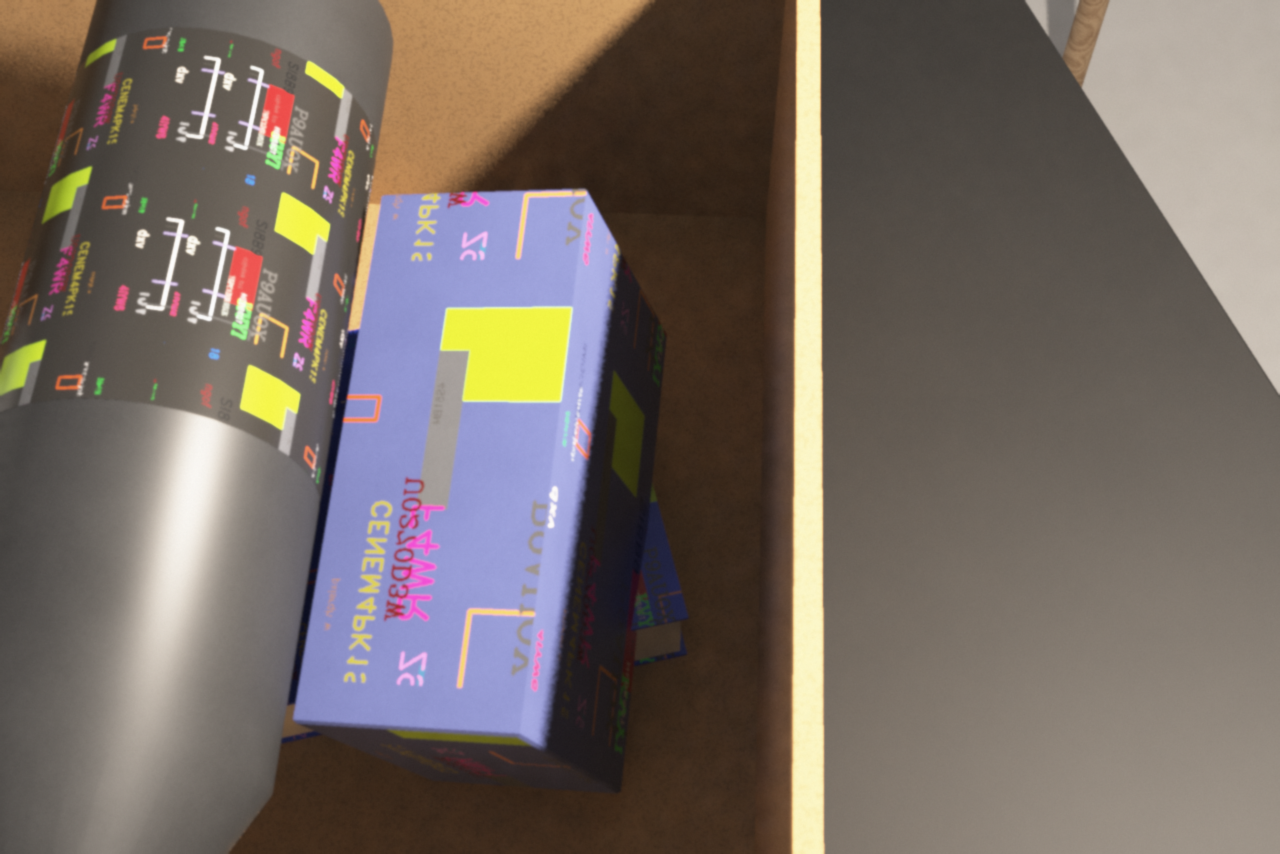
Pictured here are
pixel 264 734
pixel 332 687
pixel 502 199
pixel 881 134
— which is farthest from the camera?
pixel 881 134

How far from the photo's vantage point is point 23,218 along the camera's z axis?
0.613 meters

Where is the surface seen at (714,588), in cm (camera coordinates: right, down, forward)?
(2.4, 5.3, 52.9)

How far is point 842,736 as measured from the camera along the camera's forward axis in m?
0.506

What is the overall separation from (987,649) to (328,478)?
0.219 meters

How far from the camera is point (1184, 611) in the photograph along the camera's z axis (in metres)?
0.527

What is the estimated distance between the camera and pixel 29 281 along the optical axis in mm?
413

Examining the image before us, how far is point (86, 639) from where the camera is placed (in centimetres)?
35.6

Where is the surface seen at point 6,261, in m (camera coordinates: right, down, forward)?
(-0.236, -0.062, 0.602)

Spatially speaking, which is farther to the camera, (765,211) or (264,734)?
(765,211)

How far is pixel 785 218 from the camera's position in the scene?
45.3 cm

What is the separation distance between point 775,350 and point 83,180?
199mm

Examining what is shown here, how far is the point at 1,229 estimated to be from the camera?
24.01 inches

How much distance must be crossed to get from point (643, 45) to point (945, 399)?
0.162 metres

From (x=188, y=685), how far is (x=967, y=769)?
0.249 meters

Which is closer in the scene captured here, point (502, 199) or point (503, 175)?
point (502, 199)

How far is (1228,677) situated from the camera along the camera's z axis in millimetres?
515
